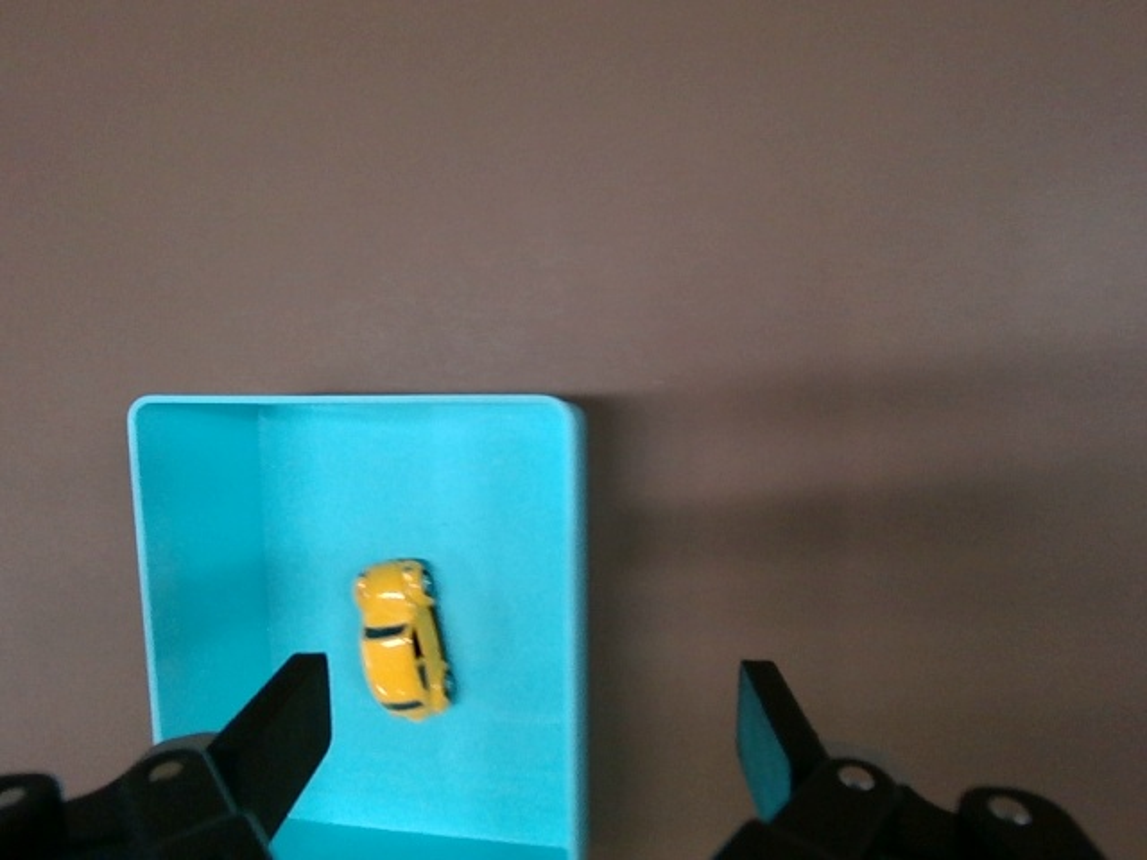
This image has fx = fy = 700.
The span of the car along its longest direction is 0.104 m.
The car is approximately 0.049 m in width.
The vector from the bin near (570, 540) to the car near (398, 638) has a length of 0.158 m.
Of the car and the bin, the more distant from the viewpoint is the car.
